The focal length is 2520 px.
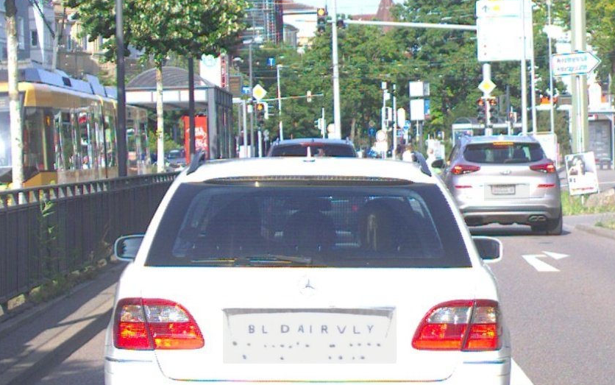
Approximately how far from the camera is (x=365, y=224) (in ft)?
33.6

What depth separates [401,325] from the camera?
10057 mm

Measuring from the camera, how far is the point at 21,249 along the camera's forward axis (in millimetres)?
19353

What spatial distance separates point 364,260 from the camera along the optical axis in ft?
33.6

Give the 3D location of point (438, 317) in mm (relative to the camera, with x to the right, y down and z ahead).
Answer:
(523, 497, 10073)

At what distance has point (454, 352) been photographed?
10144 millimetres

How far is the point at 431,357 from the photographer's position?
10.1 meters

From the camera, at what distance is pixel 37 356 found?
54.8ft

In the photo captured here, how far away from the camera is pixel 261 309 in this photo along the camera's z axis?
1006 cm

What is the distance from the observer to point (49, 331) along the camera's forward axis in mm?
18652
